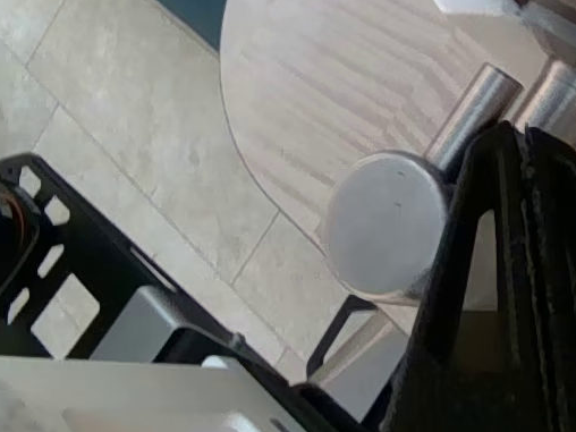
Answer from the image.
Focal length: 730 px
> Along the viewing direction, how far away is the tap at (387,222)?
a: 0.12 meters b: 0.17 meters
a
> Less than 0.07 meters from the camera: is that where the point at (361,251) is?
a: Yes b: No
b
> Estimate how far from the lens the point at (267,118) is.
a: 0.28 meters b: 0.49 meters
b
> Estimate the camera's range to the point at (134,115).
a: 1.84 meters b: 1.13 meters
a
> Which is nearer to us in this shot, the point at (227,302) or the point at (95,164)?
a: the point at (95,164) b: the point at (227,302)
b
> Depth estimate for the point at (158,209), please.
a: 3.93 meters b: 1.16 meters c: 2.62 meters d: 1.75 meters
d
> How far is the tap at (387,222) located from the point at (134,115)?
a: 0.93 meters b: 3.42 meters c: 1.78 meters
c
